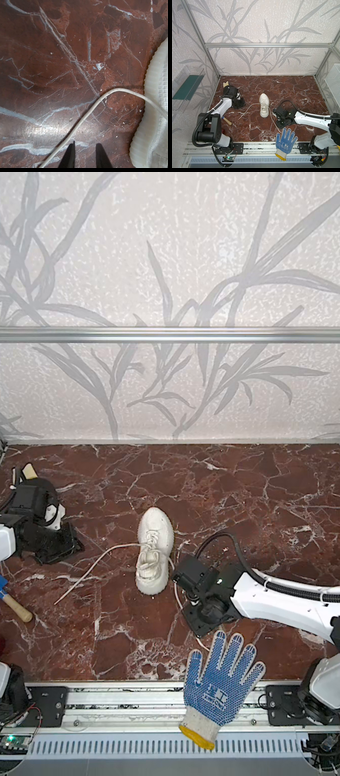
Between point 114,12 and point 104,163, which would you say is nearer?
point 104,163

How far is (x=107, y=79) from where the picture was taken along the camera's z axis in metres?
0.168

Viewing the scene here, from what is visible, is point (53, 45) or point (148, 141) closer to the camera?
point (53, 45)

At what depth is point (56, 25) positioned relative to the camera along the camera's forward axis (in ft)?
0.412

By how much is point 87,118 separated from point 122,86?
0.075 metres

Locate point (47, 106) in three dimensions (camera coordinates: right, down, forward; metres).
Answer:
(-0.045, 0.026, 0.138)

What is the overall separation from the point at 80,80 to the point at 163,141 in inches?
6.36

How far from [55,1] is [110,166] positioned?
14.6cm

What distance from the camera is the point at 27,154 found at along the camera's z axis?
140mm

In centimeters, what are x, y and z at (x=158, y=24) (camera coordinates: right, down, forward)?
(12.5, -9.2, 18.8)

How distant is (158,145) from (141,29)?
17.6 cm

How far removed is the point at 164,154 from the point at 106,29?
7.66 inches

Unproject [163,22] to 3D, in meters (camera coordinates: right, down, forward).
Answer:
(0.137, -0.098, 0.193)

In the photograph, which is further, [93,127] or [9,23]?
[93,127]

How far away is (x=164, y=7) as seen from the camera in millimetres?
187

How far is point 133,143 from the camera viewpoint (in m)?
0.206

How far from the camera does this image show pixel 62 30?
129mm

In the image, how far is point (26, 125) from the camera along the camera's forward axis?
133mm

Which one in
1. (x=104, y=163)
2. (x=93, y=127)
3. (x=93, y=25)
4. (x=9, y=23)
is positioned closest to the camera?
(x=104, y=163)

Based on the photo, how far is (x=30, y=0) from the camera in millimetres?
112

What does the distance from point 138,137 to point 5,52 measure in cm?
23.2

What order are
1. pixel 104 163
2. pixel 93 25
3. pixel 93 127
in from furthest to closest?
pixel 93 127 → pixel 93 25 → pixel 104 163

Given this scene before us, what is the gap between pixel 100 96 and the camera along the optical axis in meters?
0.168
